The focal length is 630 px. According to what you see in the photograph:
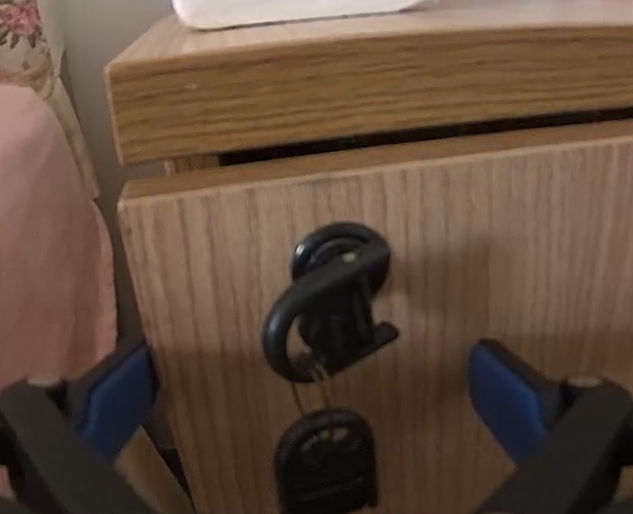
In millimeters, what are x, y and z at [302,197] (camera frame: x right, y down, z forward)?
(-3, -12, 130)

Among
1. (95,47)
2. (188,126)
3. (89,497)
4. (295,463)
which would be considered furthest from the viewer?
(95,47)

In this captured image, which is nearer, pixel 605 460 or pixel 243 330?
pixel 605 460

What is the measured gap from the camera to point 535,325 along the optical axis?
15.2cm

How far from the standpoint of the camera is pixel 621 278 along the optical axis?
153 mm

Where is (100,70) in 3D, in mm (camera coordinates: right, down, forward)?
(-220, -186, 589)

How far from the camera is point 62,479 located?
0.071 metres

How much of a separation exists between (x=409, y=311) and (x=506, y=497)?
0.076 metres

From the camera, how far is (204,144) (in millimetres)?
158

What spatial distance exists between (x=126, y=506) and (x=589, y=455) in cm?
5.9

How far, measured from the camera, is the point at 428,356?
14.9 centimetres

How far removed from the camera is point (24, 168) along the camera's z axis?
12.96 inches

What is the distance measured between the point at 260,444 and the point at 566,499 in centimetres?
9.5

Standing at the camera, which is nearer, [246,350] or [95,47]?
[246,350]

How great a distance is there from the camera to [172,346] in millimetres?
137

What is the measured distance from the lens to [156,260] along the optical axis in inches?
5.10

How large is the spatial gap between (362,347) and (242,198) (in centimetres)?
4.0

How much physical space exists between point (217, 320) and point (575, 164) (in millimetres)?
90

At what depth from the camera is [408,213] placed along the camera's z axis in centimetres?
13.5

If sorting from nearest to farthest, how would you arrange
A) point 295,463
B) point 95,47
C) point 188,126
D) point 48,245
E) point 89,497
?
point 89,497 → point 295,463 → point 188,126 → point 48,245 → point 95,47

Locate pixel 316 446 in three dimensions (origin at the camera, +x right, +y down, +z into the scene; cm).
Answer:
(0.0, 4.0, 12.7)

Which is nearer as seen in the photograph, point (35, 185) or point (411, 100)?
point (411, 100)

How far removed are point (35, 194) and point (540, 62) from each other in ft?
0.930
